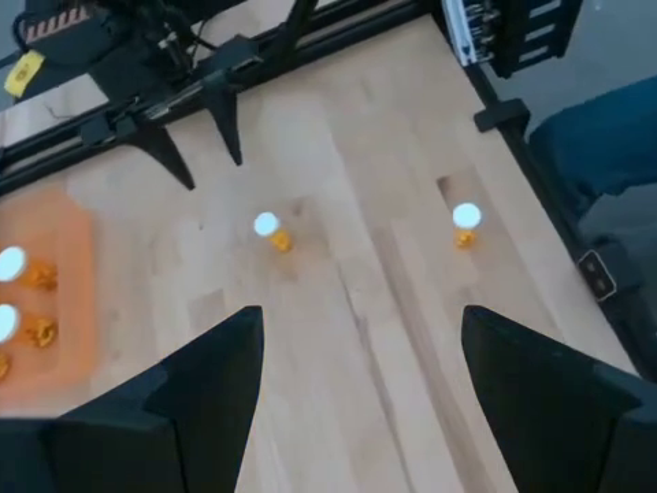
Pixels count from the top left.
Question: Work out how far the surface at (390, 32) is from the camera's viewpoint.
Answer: 0.621 m

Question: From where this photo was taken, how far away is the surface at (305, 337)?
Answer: 0.484 m

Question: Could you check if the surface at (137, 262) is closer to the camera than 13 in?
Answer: no

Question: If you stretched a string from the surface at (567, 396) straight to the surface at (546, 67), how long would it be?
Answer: 1.715 m

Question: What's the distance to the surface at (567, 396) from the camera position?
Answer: 0.068 m

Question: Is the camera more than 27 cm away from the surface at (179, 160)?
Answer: yes

